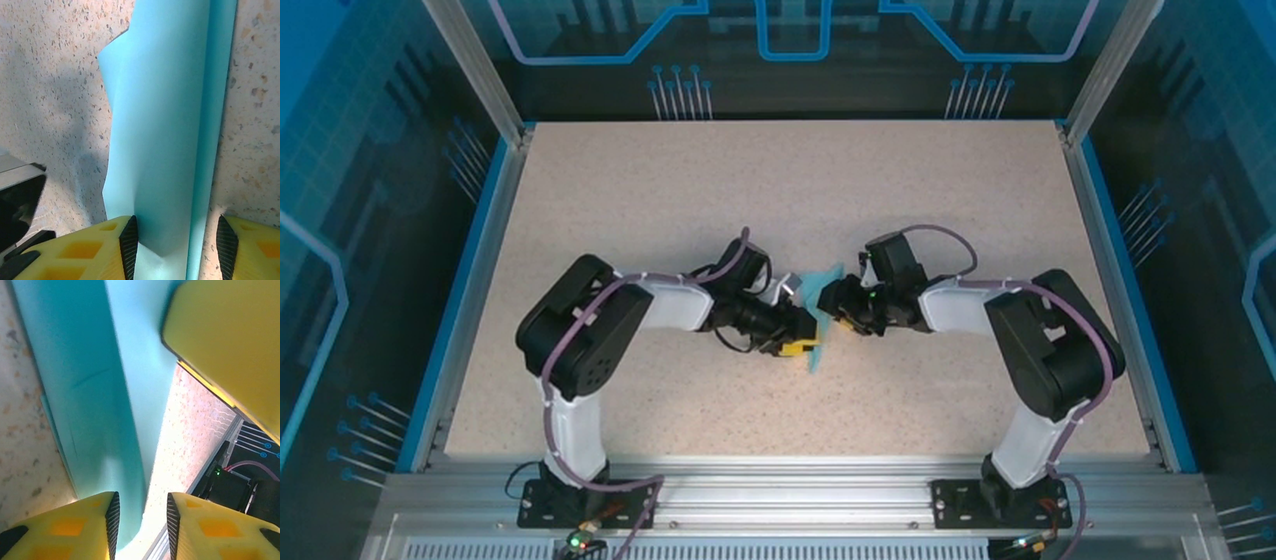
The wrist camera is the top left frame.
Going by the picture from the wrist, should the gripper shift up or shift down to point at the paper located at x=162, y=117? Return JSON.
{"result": "up"}
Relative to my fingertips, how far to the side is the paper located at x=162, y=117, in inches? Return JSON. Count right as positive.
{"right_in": -0.2}
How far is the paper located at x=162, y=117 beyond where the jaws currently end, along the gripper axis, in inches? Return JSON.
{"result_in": 0.4}
